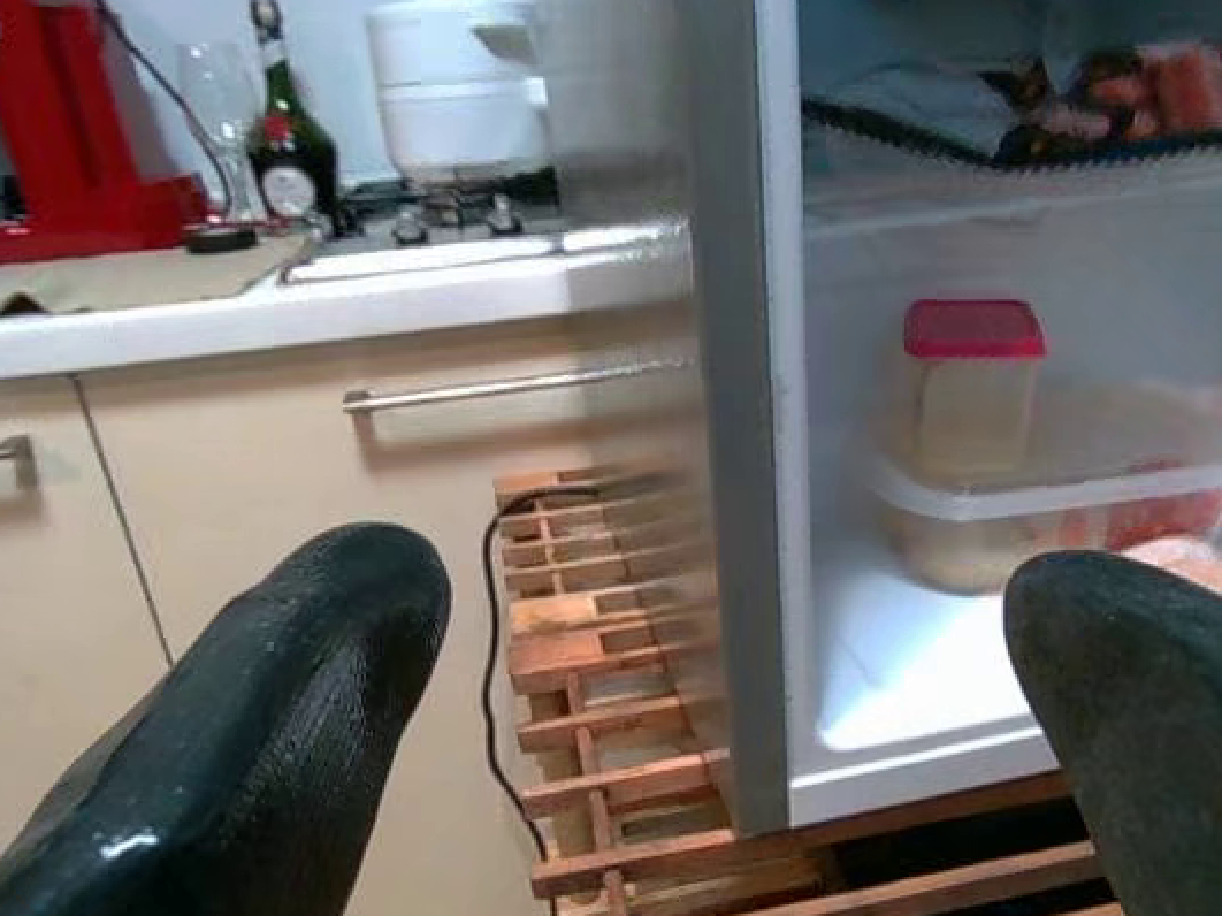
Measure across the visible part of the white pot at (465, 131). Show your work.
True size ≈ 8.8 cm
Endpoints: (462, 86), (468, 177)
Size in the image = √((468 − 462)² + (177 − 86)²) = 91 px
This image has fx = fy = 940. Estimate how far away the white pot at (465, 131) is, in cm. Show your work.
Distance from the camera = focal length × true size / size in the image = 940 × 8.8 / 91 = 90.9 cm
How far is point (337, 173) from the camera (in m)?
1.030
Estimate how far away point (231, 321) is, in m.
0.674
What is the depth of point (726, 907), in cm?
39.2
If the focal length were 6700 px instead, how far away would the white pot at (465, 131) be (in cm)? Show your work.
Distance from the camera = focal length × true size / size in the image = 6700 × 8.8 / 91 = 647.9 cm
